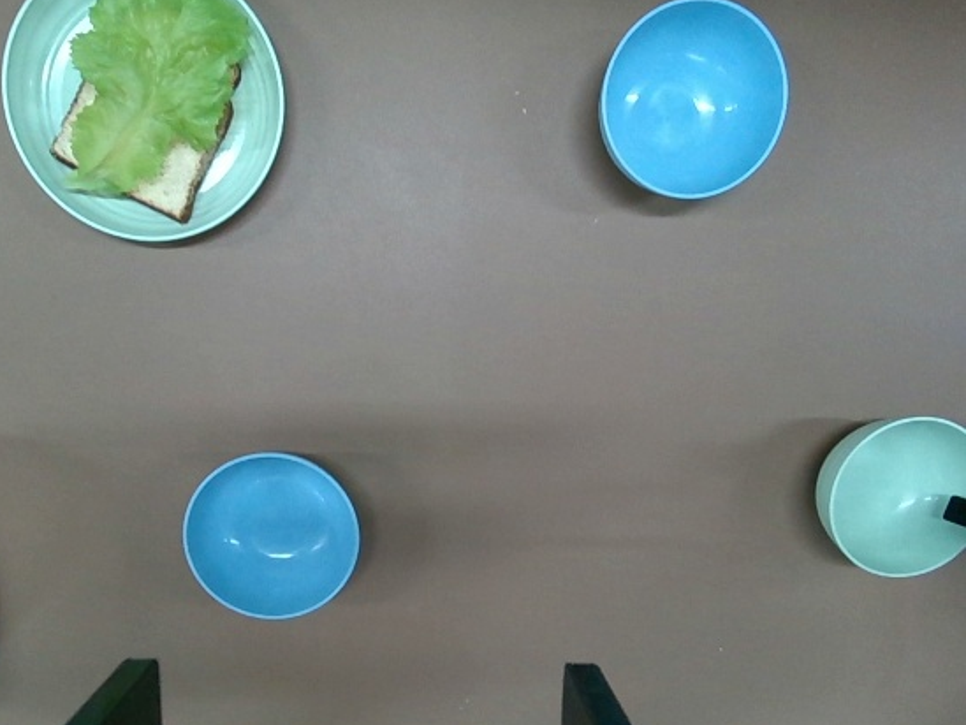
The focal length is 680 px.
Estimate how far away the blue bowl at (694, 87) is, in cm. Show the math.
Real size ≈ 12.9 cm
Opposite edges: (600, 97), (787, 97)
Size in the image = 787 - 600 = 187 px
Distance from the camera = focal length × real size / size in the image = 680 × 12.9 / 187 = 46.9 cm
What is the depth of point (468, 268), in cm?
53.9
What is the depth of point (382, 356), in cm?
55.0
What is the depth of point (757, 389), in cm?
56.8
